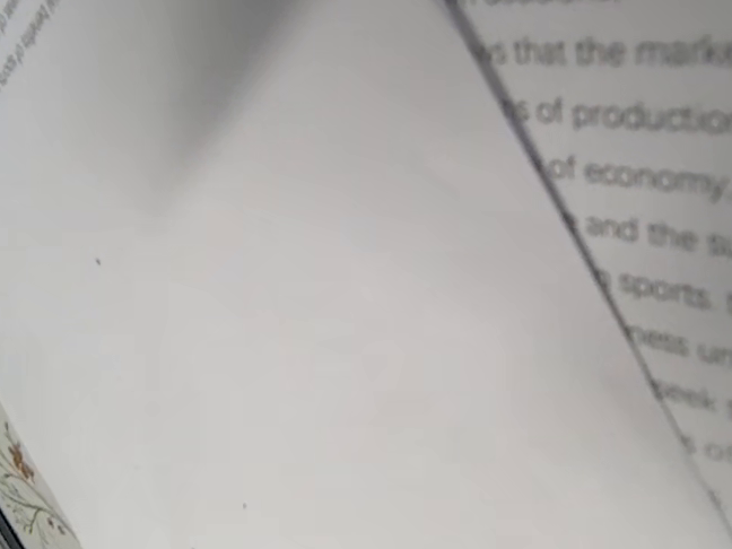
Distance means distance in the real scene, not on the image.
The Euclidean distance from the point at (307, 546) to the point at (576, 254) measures 4 inches.
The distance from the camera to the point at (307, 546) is 6 inches.
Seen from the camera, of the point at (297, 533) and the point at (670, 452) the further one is the point at (297, 533).
